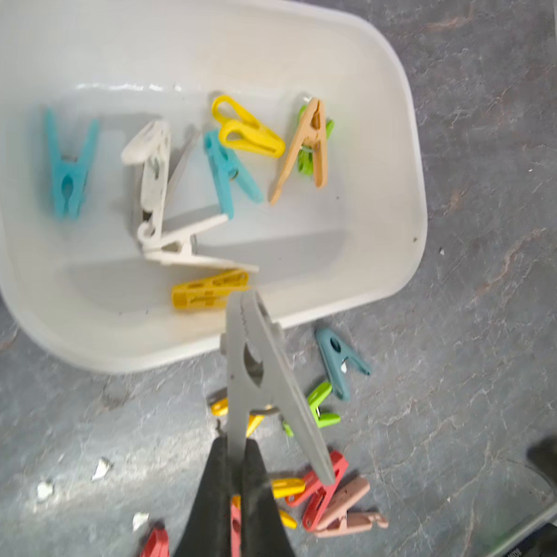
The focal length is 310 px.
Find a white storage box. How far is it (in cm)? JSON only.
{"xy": [125, 62], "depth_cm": 17.6}
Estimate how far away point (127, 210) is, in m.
0.192
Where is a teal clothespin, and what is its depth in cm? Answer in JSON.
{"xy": [69, 172], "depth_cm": 16.9}
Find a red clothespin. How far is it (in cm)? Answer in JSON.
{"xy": [314, 507], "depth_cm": 24.1}
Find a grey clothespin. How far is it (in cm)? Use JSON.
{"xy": [249, 393], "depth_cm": 8.1}
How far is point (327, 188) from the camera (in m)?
0.254
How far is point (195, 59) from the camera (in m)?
0.186
